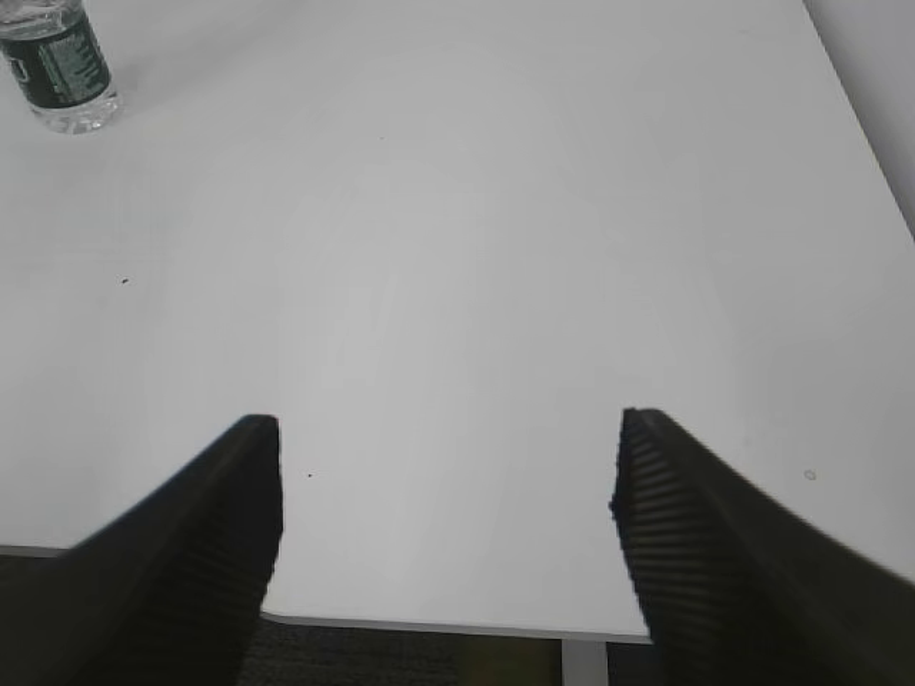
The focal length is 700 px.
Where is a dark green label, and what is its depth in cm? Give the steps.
Pixel: (59, 70)
Edge pixels: (18, 79), (99, 52)
Size in the image = sqrt((99 - 18)**2 + (79 - 52)**2) = 85 px
Real size ~ 5.3 cm
Distance from the camera = focal length * real size / size in the image = 700 * 5.3 / 85 = 43.6 cm
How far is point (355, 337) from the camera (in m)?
0.42
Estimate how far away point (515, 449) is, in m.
0.39
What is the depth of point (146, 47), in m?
0.58
